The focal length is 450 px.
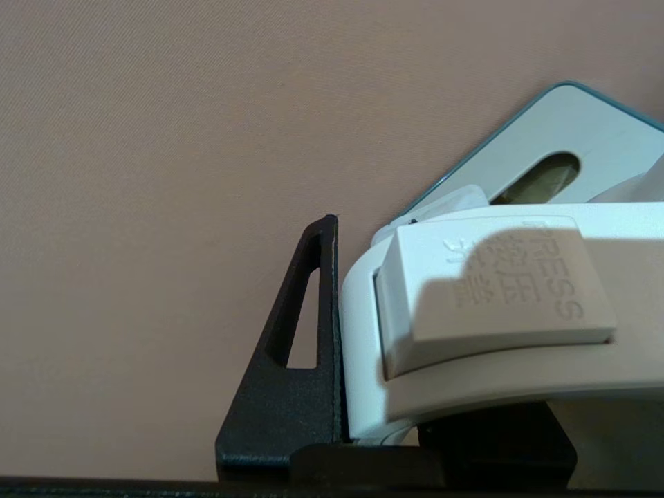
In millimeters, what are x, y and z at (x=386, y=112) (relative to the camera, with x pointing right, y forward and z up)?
(37, 307, 93)

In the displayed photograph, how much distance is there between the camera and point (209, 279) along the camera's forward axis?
337mm

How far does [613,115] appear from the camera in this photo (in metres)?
0.269

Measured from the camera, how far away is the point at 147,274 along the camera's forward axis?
1.040ft

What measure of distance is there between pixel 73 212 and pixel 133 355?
132mm

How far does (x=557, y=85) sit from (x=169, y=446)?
458 millimetres

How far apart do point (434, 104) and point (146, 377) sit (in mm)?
314

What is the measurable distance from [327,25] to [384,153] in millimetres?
97

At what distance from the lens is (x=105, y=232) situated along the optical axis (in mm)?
290

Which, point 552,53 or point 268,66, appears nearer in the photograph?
point 268,66

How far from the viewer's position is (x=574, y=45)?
329mm

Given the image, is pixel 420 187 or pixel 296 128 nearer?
pixel 296 128

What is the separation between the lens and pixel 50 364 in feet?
1.096

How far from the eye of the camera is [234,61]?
0.256 m

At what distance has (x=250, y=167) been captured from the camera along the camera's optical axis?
29.6cm

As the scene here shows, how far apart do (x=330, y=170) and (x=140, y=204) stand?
0.420ft

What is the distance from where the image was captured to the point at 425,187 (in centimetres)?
35.9

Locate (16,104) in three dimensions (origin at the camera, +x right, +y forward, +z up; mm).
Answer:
(-164, 233, 75)

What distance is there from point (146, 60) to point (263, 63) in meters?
0.063

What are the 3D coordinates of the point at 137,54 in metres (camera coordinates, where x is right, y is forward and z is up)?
(-0.103, 0.238, 0.103)
